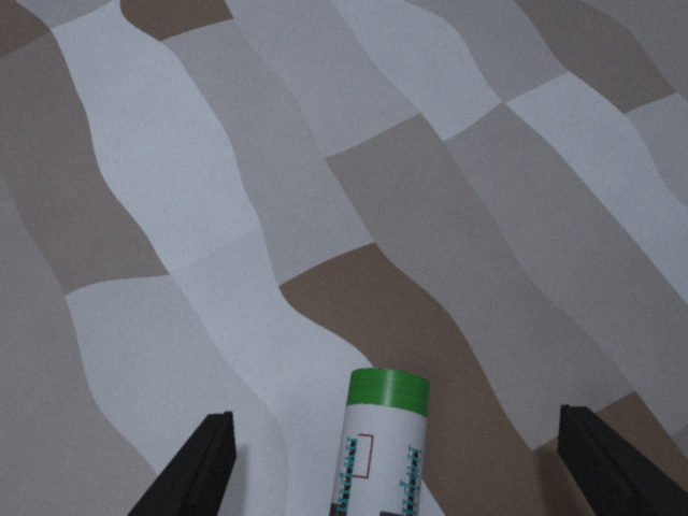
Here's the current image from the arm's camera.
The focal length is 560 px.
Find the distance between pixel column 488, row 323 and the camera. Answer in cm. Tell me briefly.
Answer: Its depth is about 20.5 cm.
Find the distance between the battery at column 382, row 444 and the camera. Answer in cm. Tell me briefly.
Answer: Its depth is about 16.0 cm.
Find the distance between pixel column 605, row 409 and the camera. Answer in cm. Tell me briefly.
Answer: Its depth is about 19.4 cm.
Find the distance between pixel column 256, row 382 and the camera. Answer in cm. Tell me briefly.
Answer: Its depth is about 19.1 cm.
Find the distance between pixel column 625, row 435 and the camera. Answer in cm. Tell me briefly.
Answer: Its depth is about 19.0 cm.
